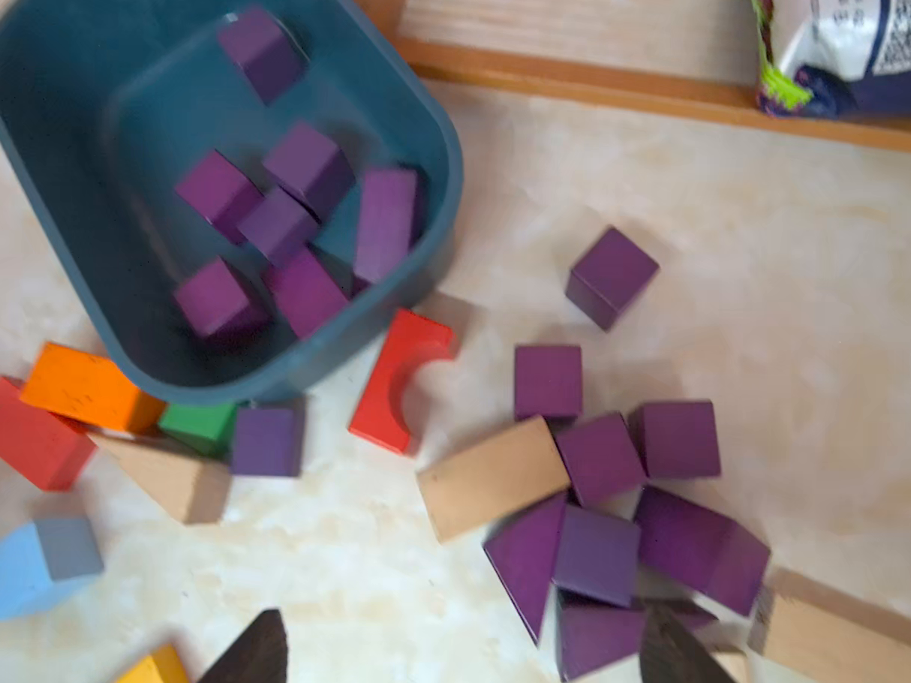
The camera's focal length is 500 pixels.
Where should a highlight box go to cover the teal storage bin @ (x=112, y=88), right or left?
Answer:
left
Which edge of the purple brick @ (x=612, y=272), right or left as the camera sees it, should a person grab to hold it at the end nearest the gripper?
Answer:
left
